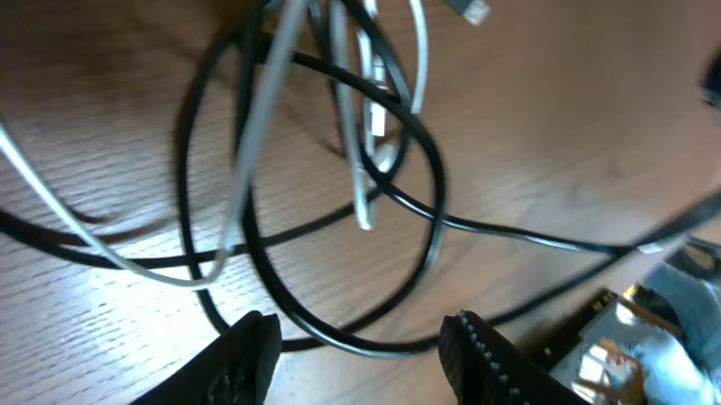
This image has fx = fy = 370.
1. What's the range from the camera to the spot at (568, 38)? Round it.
Looks like 28 centimetres.
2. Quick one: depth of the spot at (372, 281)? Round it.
Estimated at 24 centimetres.
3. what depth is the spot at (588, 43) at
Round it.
The depth is 30 centimetres.
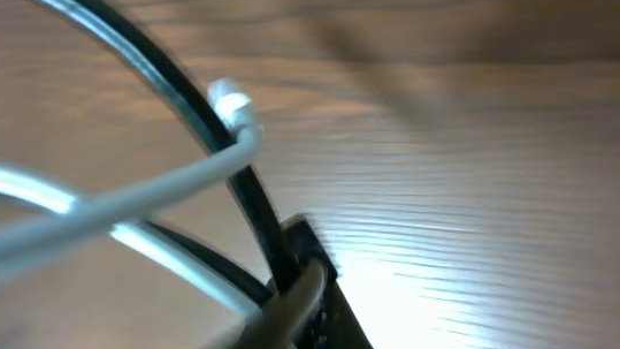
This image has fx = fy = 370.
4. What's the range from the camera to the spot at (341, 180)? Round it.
Looks like 20 centimetres.
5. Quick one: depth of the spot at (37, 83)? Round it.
Estimated at 30 centimetres.
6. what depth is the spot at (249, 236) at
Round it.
The depth is 23 centimetres.
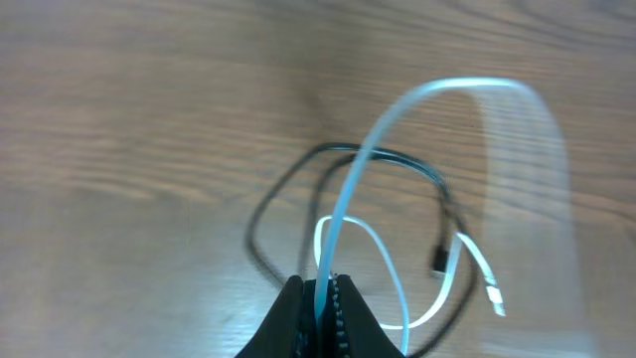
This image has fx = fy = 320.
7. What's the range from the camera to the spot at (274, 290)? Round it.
Looks like 31 centimetres.
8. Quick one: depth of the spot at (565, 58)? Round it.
Estimated at 35 centimetres.
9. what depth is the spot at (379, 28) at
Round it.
The depth is 34 centimetres.
